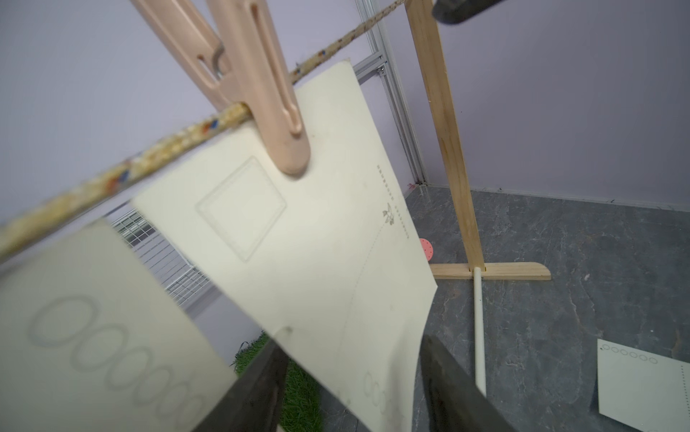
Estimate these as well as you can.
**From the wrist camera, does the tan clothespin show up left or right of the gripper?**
left

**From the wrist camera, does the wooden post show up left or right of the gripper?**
right

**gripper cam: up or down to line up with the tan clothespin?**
up

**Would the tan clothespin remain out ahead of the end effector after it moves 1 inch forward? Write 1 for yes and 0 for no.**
0

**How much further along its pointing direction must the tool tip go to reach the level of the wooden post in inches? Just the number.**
9.6

